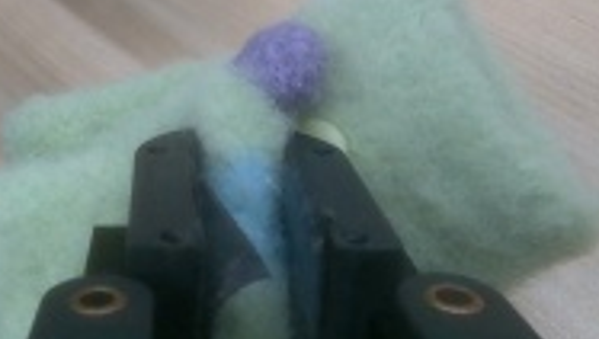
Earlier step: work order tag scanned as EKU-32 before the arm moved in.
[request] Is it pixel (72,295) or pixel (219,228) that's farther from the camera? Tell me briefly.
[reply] Pixel (219,228) is more distant.
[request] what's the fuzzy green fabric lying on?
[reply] a wood-grain surface
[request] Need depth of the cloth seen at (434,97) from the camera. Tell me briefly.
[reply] I'd estimate 0.101 m.
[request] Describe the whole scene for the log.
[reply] Two black gripper jaws reach in from the bottom of the view, over a fuzzy pale green fabric on a light wood-grain surface. A fuzzy purple ball sits just beyond the jaw tips, and something light blue shows between the jaws. The image is fairly blurry.
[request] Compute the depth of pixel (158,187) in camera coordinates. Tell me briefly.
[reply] That's 0.080 m.
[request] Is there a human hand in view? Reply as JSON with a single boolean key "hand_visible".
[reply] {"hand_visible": false}
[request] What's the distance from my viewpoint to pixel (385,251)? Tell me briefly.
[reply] Its depth is about 0.074 m.
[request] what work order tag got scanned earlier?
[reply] EKU-32
